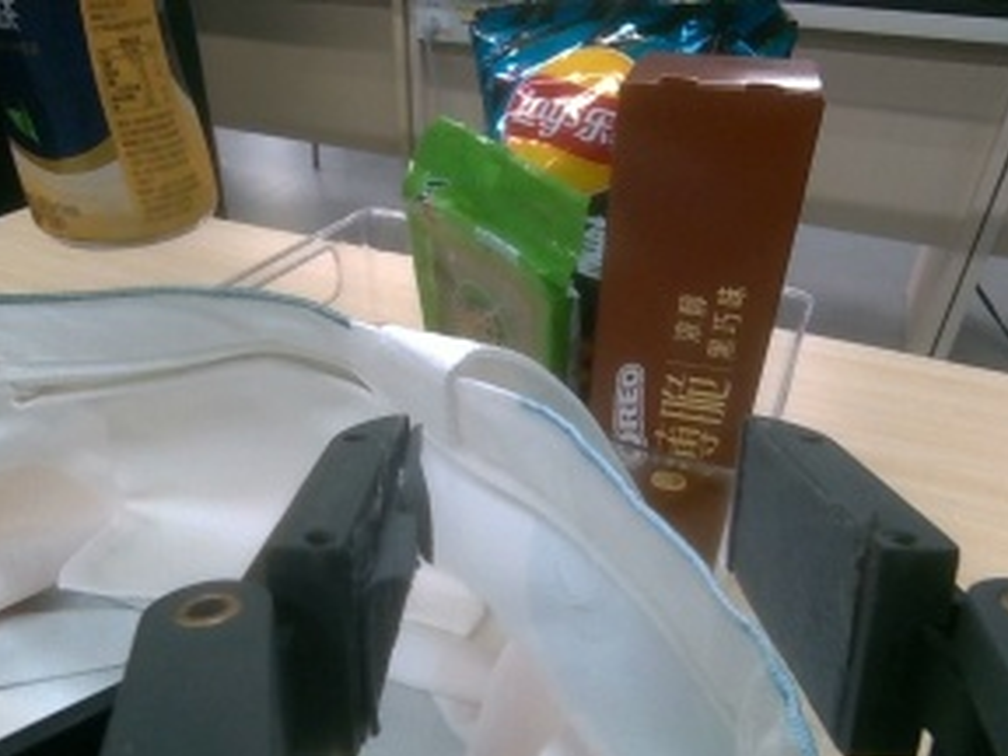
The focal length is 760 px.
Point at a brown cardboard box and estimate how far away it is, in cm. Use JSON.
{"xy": [719, 113], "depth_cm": 19.8}
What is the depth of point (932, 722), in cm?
7.2
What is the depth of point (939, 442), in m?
0.399
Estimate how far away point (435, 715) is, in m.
0.253
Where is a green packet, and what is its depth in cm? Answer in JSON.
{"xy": [495, 218], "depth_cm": 26.1}
